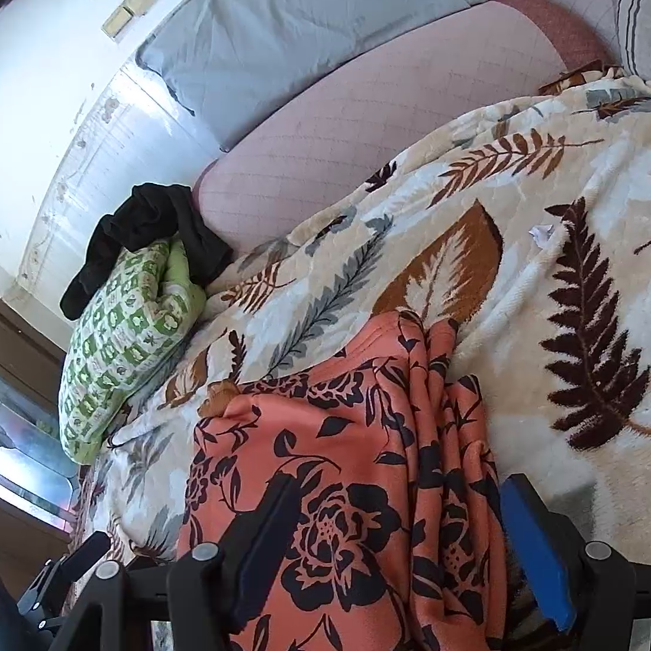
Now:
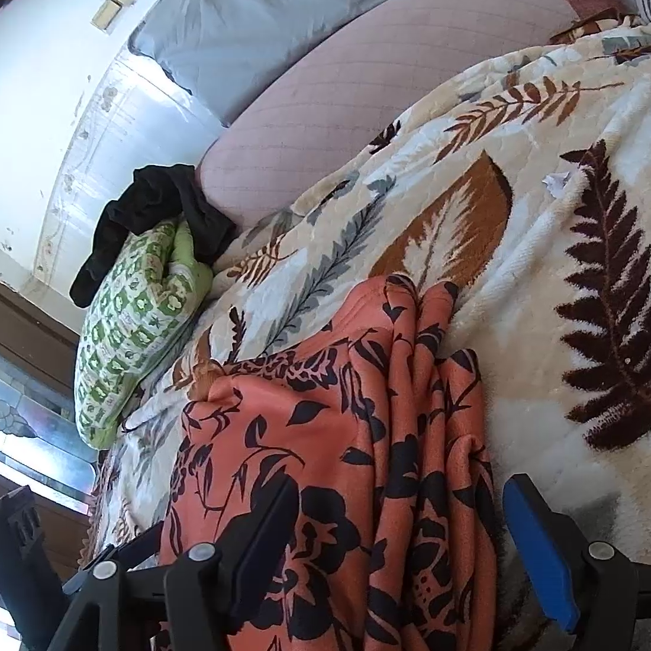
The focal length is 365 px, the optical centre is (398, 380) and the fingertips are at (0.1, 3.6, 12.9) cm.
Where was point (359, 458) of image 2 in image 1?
[395, 459]
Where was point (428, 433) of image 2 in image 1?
[446, 440]
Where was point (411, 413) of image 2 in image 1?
[433, 424]
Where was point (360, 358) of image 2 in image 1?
[387, 380]
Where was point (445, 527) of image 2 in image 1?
[466, 510]
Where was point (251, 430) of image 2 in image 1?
[280, 442]
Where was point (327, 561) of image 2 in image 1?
[374, 542]
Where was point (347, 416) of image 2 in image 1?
[374, 428]
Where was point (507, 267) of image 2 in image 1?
[501, 308]
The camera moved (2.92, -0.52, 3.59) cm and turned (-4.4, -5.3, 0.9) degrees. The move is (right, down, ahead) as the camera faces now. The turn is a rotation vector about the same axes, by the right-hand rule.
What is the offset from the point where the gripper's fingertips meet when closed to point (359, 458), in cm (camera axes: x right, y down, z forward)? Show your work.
Same point in image 1: (395, 459)
Lens distortion: small
With the camera's turn undone = (395, 459) rotated by (4.4, 5.3, -0.9) degrees = (430, 430)
Disparity in x = 430 - 359 = 71 px
Pixels from centre = 430 - 398 = 32 px
Depth = (focal length * move right - pixels from centre * move ahead) / disparity = (365 * 2.92 - 32 * 3.59) / 71 = (1065.8 - 114.88) / 71 = 950.92 / 71 = 13.4 cm
Right of the camera = (x - centre x) * depth / focal length = (359 - 398) * 13.4 / 365 = -1.4 cm
Down from the camera = (y - centre y) * depth / focal length = (458 - 380) * 13.4 / 365 = 2.9 cm
Offset = (right, down, depth) - fingertips = (-1.4, 2.9, 13.4) - (0.1, 3.6, 12.9) = (-1.5, -0.7, 0.5) cm
Between the fingers? maybe
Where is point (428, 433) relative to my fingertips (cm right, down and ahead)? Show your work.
Same point in image 1: (446, 440)
Lens distortion: small
With the camera's turn undone = (446, 440) rotated by (4.4, 5.3, -0.9) degrees = (481, 411)
Disparity in x = 481 - 428 = 53 px
Pixels from centre = 481 - 398 = 83 px
Depth = (focal length * move right - pixels from centre * move ahead) / disparity = (365 * 2.92 - 83 * 3.59) / 53 = (1065.8 - 297.97) / 53 = 767.83 / 53 = 14.5 cm
Right of the camera = (x - centre x) * depth / focal length = (428 - 398) * 14.5 / 365 = 1.2 cm
Down from the camera = (y - centre y) * depth / focal length = (433 - 380) * 14.5 / 365 = 2.1 cm
Offset = (right, down, depth) - fingertips = (1.2, 2.1, 14.5) - (0.1, 3.6, 12.9) = (1.1, -1.5, 1.6) cm
Between the fingers? no
